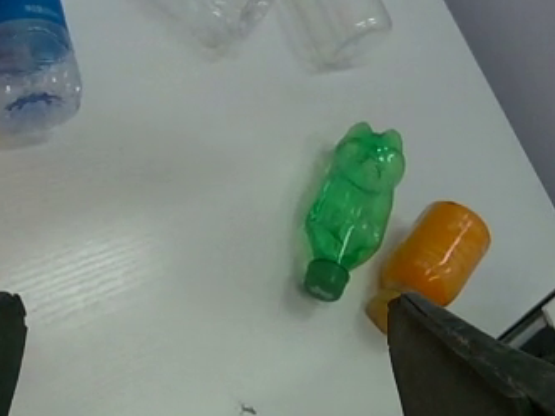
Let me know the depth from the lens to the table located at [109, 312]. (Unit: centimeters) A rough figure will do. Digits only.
40
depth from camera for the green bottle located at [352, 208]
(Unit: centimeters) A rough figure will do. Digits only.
51
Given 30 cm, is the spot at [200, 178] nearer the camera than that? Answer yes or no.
No
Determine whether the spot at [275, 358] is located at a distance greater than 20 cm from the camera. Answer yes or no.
Yes
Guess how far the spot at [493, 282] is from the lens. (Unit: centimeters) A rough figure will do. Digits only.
67
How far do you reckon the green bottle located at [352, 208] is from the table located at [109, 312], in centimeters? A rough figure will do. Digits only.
20
